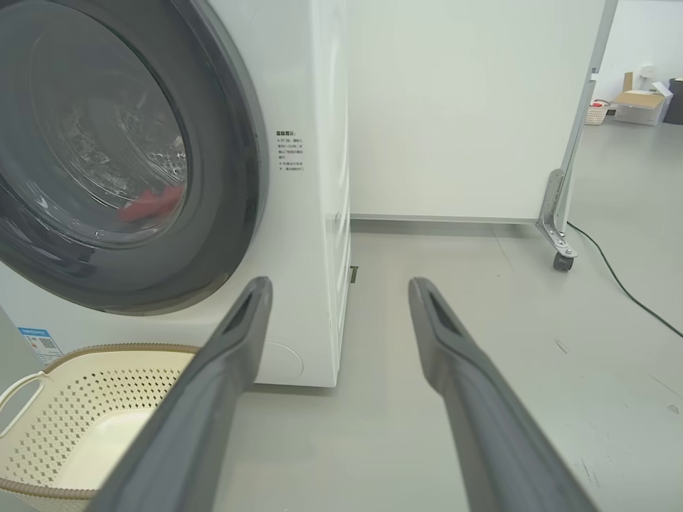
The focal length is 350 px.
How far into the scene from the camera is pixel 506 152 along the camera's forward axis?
0.923 m

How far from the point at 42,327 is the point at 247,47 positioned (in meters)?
0.556

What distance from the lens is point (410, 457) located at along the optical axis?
1.580 ft

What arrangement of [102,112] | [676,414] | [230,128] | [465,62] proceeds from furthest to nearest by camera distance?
[465,62]
[676,414]
[102,112]
[230,128]

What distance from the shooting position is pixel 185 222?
0.410 meters

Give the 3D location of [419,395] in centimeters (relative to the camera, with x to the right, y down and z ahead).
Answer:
(13.1, 23.8, 57.8)

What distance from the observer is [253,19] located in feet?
1.059

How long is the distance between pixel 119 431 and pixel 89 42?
20.74 inches

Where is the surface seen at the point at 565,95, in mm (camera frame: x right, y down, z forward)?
(526, -378, 852)

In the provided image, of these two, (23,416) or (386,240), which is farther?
(386,240)

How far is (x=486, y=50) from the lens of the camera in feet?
2.678

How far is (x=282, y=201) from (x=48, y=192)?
1.109ft

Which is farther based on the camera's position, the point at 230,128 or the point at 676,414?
the point at 676,414

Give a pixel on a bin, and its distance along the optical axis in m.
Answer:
(681, 99), 2.336 m

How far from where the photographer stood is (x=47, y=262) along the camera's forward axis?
1.456ft

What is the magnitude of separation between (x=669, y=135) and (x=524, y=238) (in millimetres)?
1933

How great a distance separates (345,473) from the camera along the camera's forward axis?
1.514 feet

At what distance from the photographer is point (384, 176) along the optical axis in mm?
975
